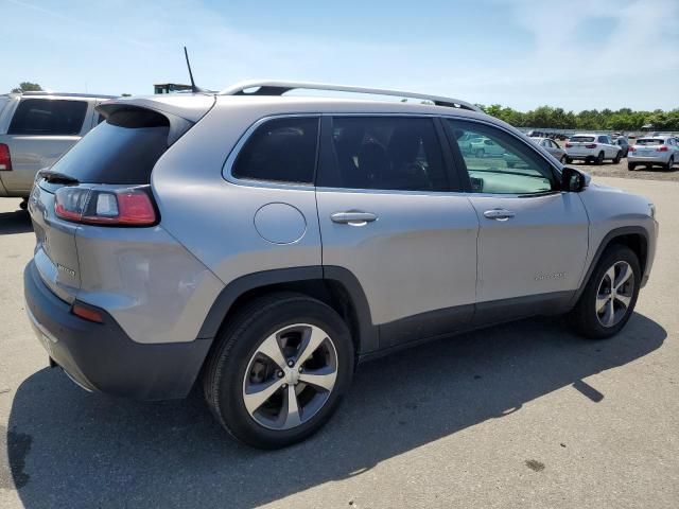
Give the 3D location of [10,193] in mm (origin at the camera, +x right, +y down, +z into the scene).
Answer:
(-4993, -925, 7949)

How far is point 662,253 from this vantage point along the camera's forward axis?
7.25 m

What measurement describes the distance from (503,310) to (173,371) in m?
2.17

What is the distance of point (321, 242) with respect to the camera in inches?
101

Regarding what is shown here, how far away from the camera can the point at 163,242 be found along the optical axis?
87.4 inches

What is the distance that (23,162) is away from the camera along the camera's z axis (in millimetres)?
7824

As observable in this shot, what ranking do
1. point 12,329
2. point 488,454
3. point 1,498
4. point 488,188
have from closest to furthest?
point 1,498
point 488,454
point 488,188
point 12,329

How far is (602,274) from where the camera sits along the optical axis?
13.2ft

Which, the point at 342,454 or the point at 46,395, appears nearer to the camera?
the point at 342,454

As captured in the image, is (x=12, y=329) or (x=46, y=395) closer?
(x=46, y=395)

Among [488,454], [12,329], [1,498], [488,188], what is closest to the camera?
[1,498]

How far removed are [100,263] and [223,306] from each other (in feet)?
1.80

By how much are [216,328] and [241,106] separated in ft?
3.56

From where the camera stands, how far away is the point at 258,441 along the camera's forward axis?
260cm

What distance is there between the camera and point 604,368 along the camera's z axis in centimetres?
370

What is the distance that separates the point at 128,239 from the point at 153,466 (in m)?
1.14

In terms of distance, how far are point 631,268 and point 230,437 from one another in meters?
3.38

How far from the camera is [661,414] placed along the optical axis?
10.2ft

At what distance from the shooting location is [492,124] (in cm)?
352

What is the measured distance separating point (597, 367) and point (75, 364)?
3.32 metres

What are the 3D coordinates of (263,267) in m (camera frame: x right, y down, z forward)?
(-0.35, 0.06, 2.44)

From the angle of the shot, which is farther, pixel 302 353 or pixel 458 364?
pixel 458 364

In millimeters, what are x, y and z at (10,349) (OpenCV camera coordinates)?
(-2348, 677, 3738)
